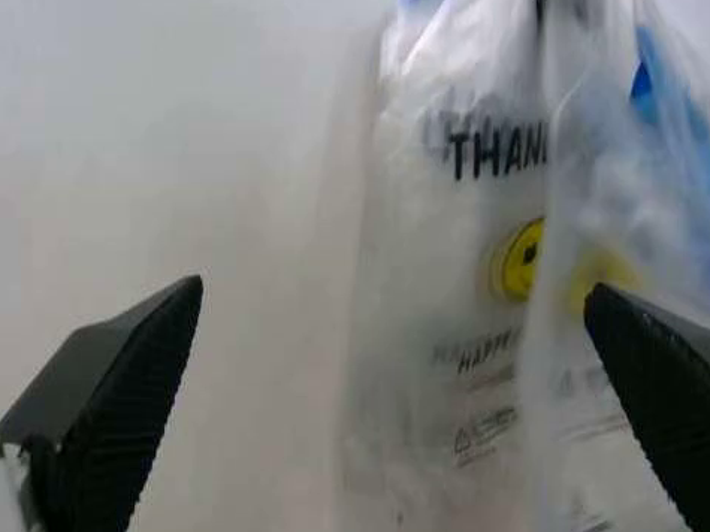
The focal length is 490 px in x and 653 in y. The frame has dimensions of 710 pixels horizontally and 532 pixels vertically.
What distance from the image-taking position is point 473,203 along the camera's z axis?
0.415 m

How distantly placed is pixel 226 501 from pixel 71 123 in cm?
32.7

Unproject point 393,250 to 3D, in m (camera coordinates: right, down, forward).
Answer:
(0.032, -0.009, 0.403)

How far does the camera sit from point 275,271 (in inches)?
18.65

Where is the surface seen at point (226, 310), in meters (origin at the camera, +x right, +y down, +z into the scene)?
(-0.126, 0.033, 0.476)

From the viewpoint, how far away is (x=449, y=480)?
45.3 centimetres

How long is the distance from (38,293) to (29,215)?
0.055 meters

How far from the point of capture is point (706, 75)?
489mm

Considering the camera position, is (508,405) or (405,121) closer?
(405,121)

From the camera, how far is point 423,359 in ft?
1.404

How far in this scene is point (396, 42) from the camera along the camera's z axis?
1.228 ft

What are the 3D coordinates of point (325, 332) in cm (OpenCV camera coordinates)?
(-3.0, 5.2, 49.7)

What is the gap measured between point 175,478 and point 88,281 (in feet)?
0.600

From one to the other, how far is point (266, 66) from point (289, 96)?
0.026 metres

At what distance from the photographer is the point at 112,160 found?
42.5cm

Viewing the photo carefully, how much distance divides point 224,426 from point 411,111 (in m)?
0.309

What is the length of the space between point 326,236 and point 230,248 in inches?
3.58

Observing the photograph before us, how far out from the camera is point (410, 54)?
1.241 feet

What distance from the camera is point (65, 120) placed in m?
0.411
